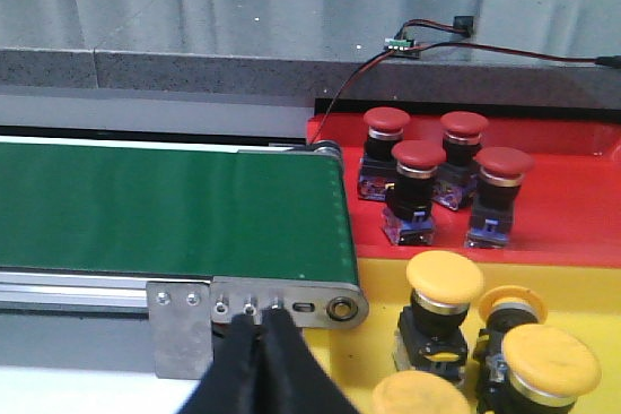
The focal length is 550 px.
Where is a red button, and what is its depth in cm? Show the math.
Position in the image: (416, 154)
Edges: (393, 154), (445, 154)
Apparent span = 445 - 393 = 52 px
Physical span ≈ 3.5 cm
Depth = focal length × physical span / apparent span = 550 × 3.5 / 52 = 37.0 cm
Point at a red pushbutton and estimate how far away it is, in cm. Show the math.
Position in the image: (384, 119)
Edges: (364, 119), (409, 119)
Apparent span = 409 - 364 = 45 px
Physical span ≈ 3.6 cm
Depth = focal length × physical span / apparent span = 550 × 3.6 / 45 = 44.0 cm
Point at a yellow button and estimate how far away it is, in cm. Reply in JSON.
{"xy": [446, 277], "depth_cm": 27.5}
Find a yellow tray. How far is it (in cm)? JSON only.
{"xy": [582, 295], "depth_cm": 35.9}
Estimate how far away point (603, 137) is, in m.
0.542
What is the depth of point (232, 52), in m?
0.549
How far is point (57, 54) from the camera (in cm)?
57.3
